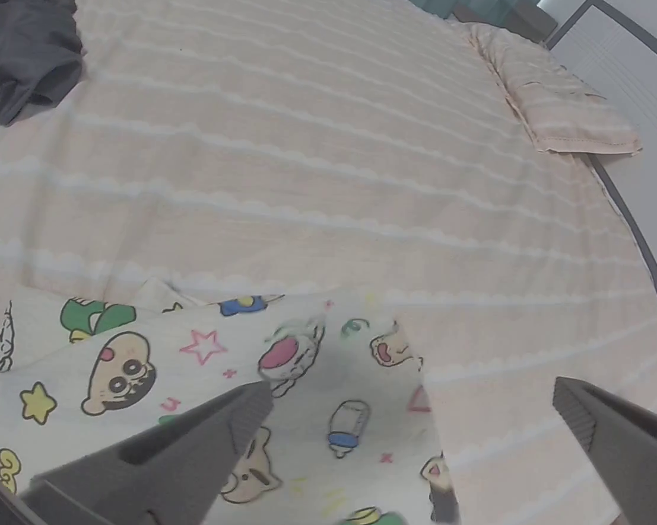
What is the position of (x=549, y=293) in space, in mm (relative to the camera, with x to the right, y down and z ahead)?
(304, 50, 357)

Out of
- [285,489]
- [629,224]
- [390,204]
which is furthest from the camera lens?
[629,224]

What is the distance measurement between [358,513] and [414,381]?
3.69 inches

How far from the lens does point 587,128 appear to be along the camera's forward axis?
22.52 inches

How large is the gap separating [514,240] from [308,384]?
1.171 ft

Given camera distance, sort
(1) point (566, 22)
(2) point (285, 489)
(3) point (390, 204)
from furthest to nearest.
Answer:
(1) point (566, 22) → (3) point (390, 204) → (2) point (285, 489)

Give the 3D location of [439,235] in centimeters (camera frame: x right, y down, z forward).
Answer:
(12.9, -3.1, 34.3)

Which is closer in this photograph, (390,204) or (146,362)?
(146,362)

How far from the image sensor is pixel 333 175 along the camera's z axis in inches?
13.20

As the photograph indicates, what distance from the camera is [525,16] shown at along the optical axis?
941mm

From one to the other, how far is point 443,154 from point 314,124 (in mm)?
202

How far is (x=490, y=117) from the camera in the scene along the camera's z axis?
0.560 metres

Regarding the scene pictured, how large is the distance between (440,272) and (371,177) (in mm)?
138

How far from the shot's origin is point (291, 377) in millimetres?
184

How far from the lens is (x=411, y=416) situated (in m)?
0.196

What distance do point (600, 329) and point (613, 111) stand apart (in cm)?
72.6

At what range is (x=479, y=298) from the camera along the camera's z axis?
1.042 feet

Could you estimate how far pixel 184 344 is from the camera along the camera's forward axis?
18.8 cm

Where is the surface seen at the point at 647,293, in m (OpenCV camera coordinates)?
(0.736, 0.094, 0.472)

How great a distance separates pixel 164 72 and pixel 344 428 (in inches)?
16.45

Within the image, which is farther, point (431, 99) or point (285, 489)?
point (431, 99)

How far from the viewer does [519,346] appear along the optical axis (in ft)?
0.991

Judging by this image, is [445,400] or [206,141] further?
[206,141]
